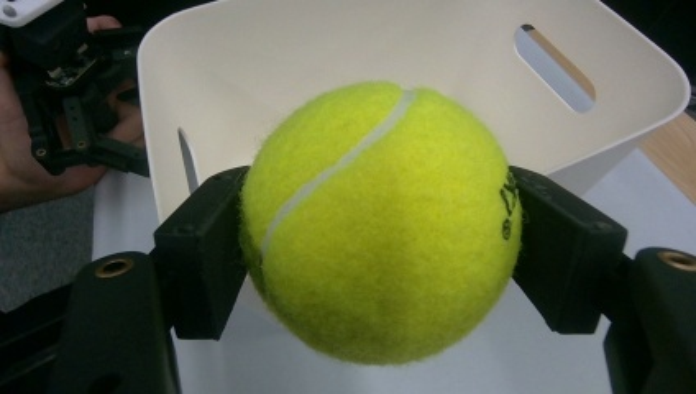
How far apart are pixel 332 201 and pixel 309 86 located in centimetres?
24.8

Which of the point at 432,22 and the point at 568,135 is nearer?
the point at 568,135

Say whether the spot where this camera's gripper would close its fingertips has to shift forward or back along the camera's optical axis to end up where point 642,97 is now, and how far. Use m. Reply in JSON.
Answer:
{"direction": "forward", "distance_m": 0.084}

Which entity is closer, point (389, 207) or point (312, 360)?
point (389, 207)

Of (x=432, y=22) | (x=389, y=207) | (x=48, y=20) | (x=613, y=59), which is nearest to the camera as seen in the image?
(x=389, y=207)

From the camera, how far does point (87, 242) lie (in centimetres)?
103.3

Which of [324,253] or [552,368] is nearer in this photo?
[324,253]

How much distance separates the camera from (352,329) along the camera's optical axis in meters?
0.07

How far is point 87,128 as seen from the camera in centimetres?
23.9

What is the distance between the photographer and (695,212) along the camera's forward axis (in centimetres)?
30.0

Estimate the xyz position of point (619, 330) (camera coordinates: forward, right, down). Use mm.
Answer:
(68, 52, 26)

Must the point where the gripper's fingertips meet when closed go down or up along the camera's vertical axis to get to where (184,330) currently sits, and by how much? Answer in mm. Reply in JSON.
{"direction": "down", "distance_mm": 22}

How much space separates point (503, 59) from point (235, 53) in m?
0.21

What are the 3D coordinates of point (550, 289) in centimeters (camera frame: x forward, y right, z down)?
(8.0, 4.6, 2.1)

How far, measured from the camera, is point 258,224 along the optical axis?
3.08 inches

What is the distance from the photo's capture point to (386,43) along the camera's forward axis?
0.966 feet

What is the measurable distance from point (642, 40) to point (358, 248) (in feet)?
0.73

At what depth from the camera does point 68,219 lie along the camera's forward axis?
3.528ft

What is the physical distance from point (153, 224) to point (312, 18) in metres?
0.22

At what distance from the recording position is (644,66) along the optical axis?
19.5 centimetres

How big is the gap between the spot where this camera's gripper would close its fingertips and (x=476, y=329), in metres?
0.19

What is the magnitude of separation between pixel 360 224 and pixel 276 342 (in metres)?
0.22

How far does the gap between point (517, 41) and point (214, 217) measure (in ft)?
1.47

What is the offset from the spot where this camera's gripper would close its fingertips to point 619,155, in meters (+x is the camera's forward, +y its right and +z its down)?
(0.065, 0.128, -0.027)

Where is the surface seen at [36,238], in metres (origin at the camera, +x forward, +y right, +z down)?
(1.044, -0.915, 0.125)

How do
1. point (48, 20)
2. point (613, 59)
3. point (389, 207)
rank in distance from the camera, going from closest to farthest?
point (389, 207) → point (613, 59) → point (48, 20)

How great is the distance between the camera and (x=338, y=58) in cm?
28.9
